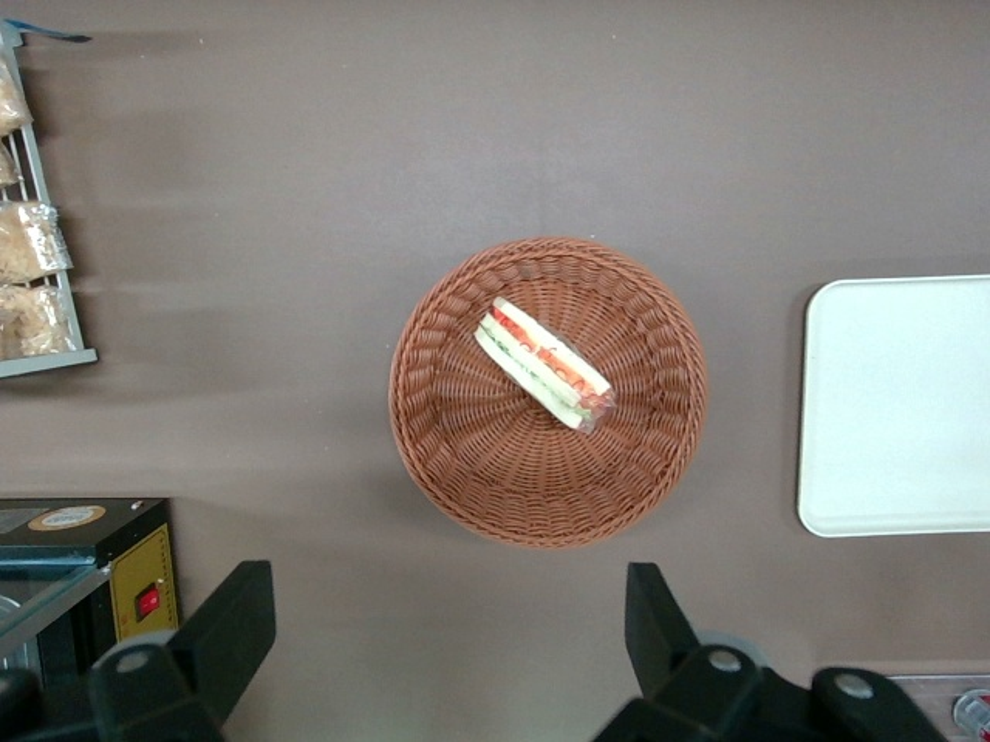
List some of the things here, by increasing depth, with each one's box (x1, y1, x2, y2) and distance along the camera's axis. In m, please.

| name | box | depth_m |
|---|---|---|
| wrapped sandwich | [475, 297, 614, 433] | 0.512 |
| bagged bread | [0, 201, 71, 284] | 0.544 |
| bagged bread | [0, 286, 77, 359] | 0.556 |
| gray wire rack | [0, 22, 97, 377] | 0.558 |
| brown wicker basket | [390, 238, 707, 547] | 0.603 |
| white tray | [798, 275, 990, 536] | 0.612 |

